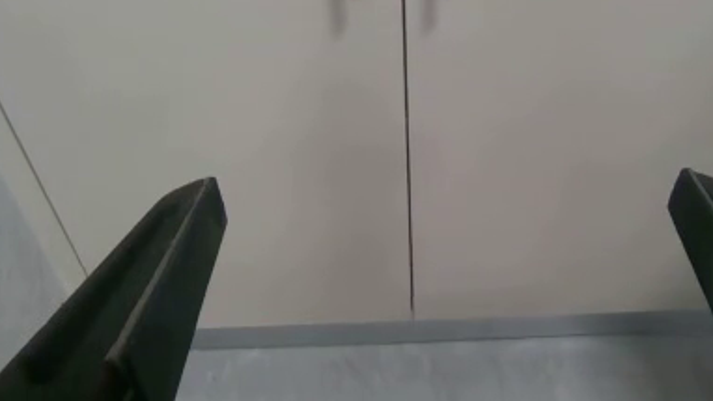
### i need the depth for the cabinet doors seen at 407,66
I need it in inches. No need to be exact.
23in

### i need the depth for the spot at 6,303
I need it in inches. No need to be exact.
27in

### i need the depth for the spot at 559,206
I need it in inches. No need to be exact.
27in

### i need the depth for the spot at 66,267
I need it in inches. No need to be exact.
31in

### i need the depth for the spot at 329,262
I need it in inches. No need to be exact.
30in

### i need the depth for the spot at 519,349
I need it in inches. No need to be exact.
35in

